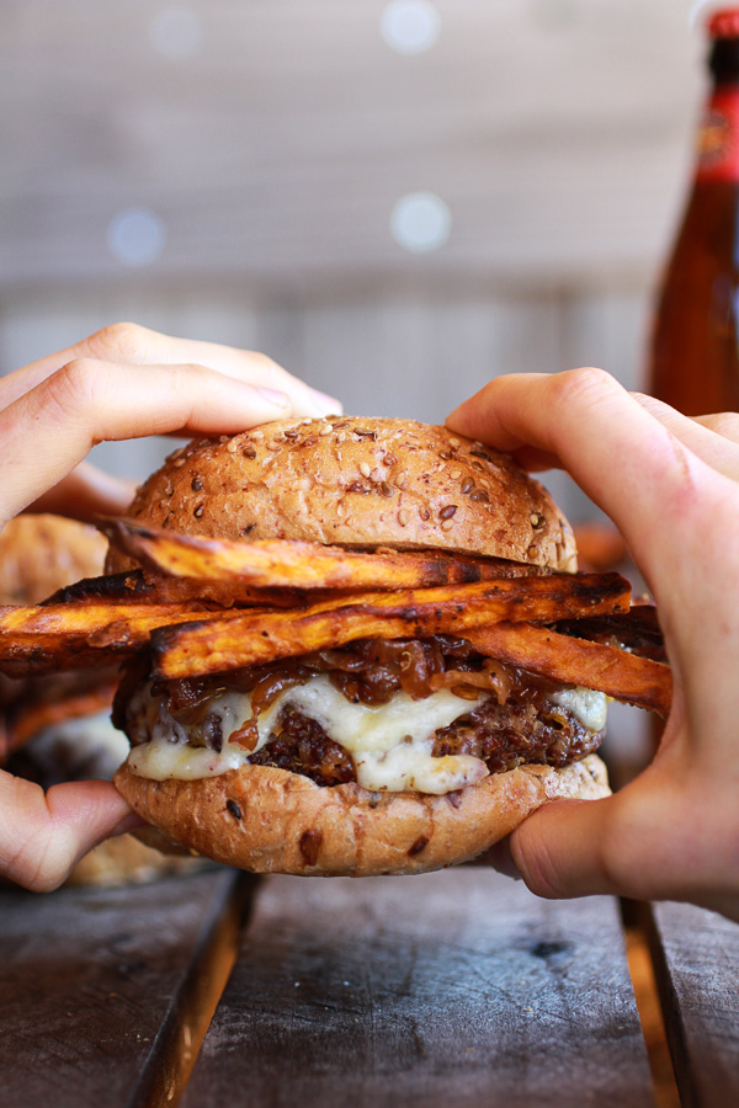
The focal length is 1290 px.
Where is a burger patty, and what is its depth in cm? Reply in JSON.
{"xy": [373, 680], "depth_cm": 27.4}
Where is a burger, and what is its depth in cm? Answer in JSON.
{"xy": [355, 693], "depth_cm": 27.8}
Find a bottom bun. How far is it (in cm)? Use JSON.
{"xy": [346, 818], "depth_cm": 27.3}
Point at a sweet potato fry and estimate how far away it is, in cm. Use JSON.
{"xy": [381, 622], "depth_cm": 26.5}
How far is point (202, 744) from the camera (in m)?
0.283
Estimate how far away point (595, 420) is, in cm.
25.1
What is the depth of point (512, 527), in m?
0.286
